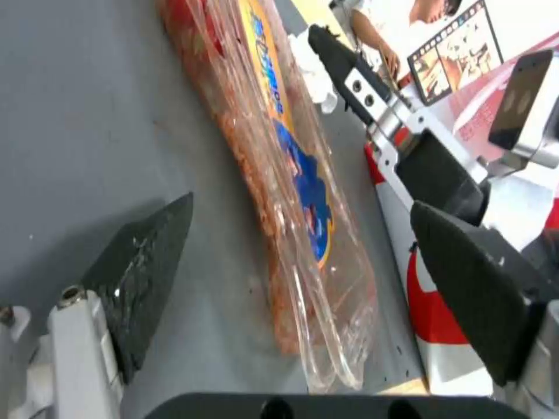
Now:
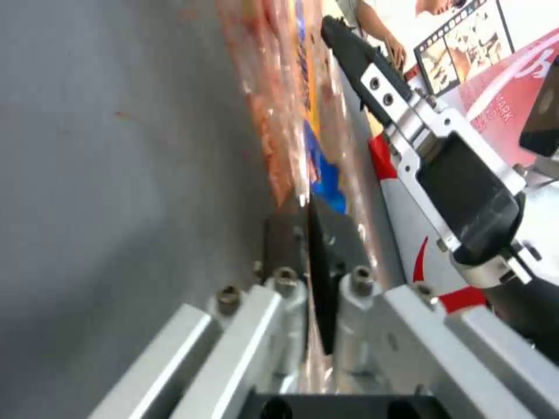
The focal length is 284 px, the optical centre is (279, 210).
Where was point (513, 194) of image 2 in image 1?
[477, 182]
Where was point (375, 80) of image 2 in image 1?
[357, 82]
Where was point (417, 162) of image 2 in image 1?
[395, 156]
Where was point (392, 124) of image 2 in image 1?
[374, 123]
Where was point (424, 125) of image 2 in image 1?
[401, 123]
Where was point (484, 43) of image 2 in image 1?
[474, 53]
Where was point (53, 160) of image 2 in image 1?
[76, 146]
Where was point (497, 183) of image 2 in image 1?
[463, 173]
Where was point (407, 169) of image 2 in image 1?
[386, 163]
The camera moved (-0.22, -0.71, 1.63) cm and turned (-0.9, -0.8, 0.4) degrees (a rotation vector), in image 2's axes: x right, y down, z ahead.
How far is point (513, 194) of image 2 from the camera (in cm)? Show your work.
In image 1: (477, 182)
Lens distortion: small
Without the rotation = (477, 182) rotated by (0.9, 0.8, -0.4) degrees = (483, 176)
Disparity in x = 483 − 513 = -30 px
Pixels from centre = 483 − 279 = 204 px
Depth = (focal length × move right − pixels from centre × move ahead) ÷ disparity = (284 × (-0.22) − 204 × 1.63) ÷ (-30) = (-62.48 − 332.52) ÷ (-30) = -395 ÷ (-30) = 13.2 cm
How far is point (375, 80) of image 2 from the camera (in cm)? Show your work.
In image 1: (357, 82)
Lens distortion: small, but non-square pixels can throw off triangulation
Estimated depth ≈ 16.5 cm
